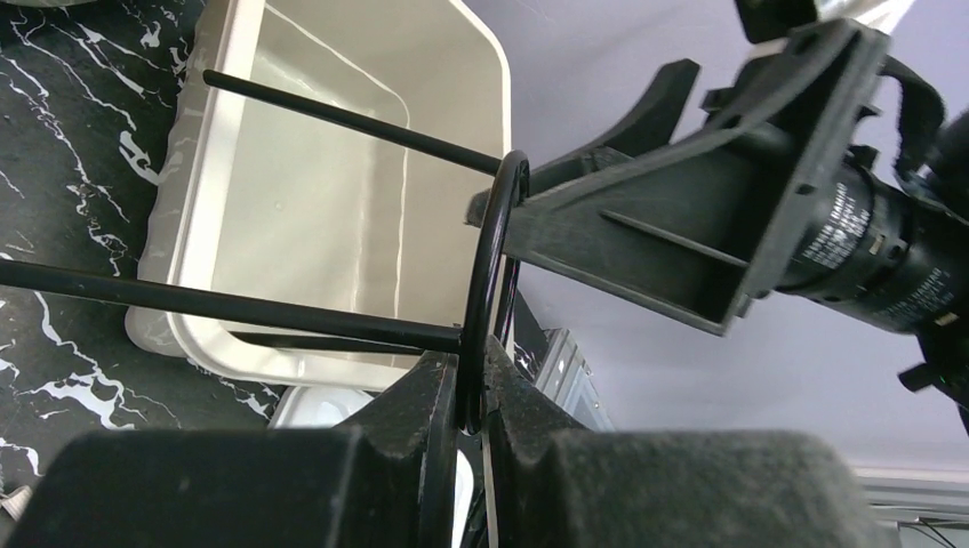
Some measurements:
whats the distance to the white plastic tub at (307, 216) from the gripper fingers
0.289 metres
